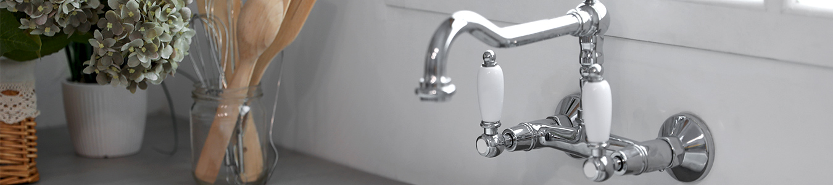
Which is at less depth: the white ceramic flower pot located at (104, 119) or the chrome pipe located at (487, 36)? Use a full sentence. From the camera's viewpoint, the closer of the white ceramic flower pot located at (104, 119) and the chrome pipe located at (487, 36) is the chrome pipe.
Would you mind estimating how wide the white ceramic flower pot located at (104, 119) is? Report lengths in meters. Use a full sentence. The white ceramic flower pot located at (104, 119) is approximately 0.135 m in width.
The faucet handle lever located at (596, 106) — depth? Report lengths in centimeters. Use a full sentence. The faucet handle lever located at (596, 106) lies at roughly 106.6 cm from the camera.
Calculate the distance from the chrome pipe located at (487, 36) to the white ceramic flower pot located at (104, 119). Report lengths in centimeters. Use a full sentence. The actual distance between the chrome pipe located at (487, 36) and the white ceramic flower pot located at (104, 119) is close to 80.0 cm.
